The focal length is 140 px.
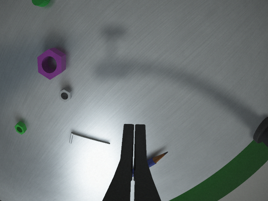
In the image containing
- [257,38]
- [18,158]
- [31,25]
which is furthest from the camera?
[18,158]

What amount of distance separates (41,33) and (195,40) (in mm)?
198

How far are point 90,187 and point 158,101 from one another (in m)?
0.269

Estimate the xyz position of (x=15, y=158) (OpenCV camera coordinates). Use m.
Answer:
(-0.273, 0.133, 0.218)

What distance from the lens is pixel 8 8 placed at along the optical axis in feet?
0.333

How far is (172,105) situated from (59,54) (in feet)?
0.553

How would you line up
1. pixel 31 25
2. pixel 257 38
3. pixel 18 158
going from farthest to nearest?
pixel 18 158
pixel 257 38
pixel 31 25

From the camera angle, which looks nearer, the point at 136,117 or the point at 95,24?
the point at 95,24

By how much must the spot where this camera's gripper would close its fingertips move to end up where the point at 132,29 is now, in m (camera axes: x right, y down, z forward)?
(-0.002, -0.108, 0.038)

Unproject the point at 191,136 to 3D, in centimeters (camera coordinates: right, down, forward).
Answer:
(10.9, 6.9, 24.3)

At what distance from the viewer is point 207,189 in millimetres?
1964

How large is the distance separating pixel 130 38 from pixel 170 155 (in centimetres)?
22.4

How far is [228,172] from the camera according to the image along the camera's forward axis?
1.790m

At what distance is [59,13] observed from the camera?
0.408 ft

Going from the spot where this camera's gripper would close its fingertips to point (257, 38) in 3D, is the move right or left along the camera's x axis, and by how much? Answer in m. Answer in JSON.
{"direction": "right", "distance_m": 0.228}

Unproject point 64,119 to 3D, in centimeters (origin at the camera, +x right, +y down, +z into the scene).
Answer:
(-10.4, 2.8, 18.9)

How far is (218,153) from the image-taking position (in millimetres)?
295

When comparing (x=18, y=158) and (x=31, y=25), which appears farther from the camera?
(x=18, y=158)

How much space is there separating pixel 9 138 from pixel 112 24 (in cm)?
28.2

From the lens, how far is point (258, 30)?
15.9 centimetres

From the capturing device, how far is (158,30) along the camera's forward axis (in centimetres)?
15.2

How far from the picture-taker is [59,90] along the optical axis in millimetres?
169

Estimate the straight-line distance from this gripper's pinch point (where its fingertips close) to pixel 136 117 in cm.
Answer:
9.4

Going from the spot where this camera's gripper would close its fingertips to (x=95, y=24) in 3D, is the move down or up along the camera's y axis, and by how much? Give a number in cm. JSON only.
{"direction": "up", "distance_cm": 11.3}

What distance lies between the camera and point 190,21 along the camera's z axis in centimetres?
14.9

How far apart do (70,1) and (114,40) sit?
7.4cm
